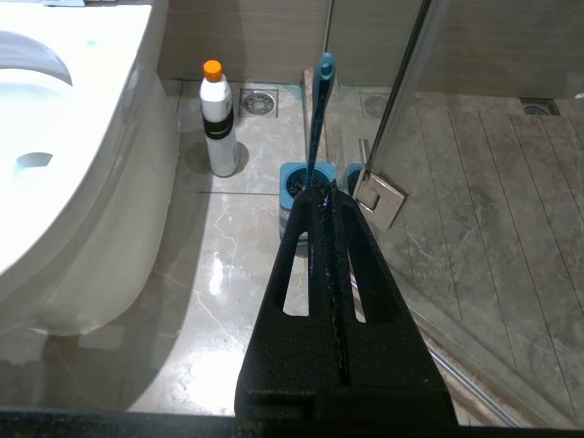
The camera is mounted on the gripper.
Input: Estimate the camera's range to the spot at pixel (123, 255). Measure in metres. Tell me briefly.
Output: The depth of the spot at pixel (123, 255) is 0.620 metres.
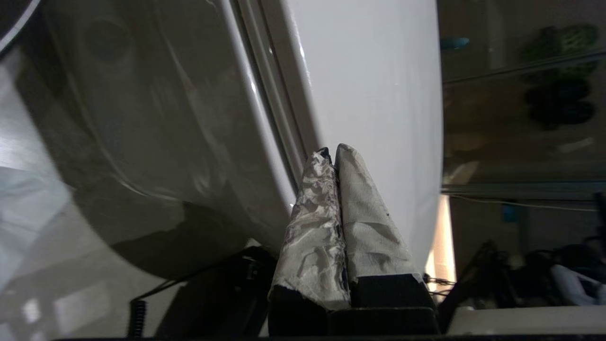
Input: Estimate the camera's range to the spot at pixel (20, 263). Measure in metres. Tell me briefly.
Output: The depth of the spot at pixel (20, 263) is 0.452 metres.
